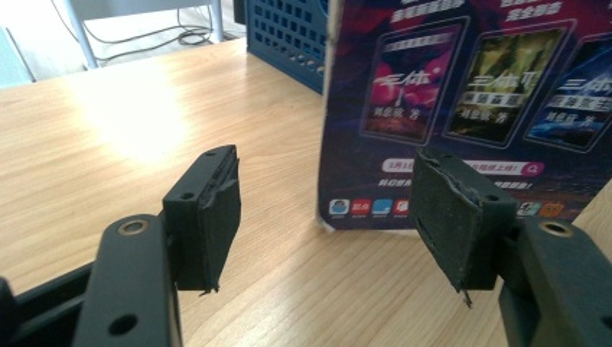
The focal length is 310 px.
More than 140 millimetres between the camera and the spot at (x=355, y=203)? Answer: Yes
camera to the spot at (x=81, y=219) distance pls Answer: 231 millimetres
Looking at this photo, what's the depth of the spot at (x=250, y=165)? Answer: 289 millimetres
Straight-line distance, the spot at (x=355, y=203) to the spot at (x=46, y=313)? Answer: 177 millimetres
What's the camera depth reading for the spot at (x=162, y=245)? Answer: 66 millimetres
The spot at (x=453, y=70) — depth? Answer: 159 millimetres
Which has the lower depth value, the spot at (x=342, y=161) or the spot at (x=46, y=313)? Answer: The spot at (x=46, y=313)
